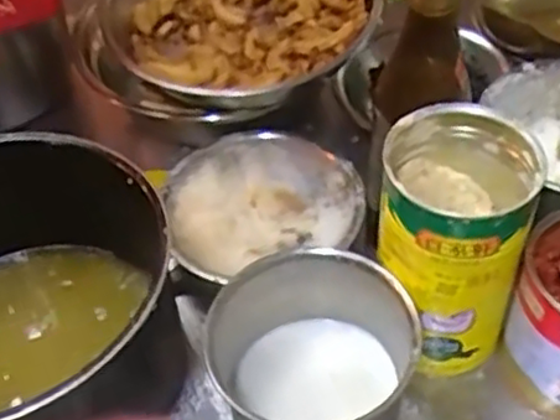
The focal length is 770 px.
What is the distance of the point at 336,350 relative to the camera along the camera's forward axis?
577 mm

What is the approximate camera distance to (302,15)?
72.7cm

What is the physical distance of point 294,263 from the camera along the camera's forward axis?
0.555 metres

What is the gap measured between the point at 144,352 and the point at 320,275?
0.158 meters

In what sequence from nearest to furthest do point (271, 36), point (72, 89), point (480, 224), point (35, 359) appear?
point (480, 224) < point (35, 359) < point (271, 36) < point (72, 89)

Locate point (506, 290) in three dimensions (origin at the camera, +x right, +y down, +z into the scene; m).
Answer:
(0.159, 0.057, 0.535)

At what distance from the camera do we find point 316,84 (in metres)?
0.745

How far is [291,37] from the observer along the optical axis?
0.709 metres

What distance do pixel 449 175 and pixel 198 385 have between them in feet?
0.809

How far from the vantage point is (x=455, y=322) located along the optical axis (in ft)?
1.744

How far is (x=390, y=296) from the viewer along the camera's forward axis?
56.1cm

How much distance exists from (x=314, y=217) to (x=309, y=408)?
0.186 meters

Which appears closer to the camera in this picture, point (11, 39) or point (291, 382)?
point (291, 382)

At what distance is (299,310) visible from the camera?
578mm

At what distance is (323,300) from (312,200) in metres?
0.146

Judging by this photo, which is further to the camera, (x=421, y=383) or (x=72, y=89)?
(x=72, y=89)

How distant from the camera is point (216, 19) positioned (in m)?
0.752

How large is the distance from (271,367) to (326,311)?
0.058 meters

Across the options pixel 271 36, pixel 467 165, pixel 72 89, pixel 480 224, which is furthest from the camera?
pixel 72 89

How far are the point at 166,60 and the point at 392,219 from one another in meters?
0.321

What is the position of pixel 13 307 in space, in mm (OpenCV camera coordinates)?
(-207, 76, 613)

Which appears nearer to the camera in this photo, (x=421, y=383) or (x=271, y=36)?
(x=421, y=383)

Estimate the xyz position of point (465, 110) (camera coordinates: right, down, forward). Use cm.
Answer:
(12.3, -6.6, 50.9)
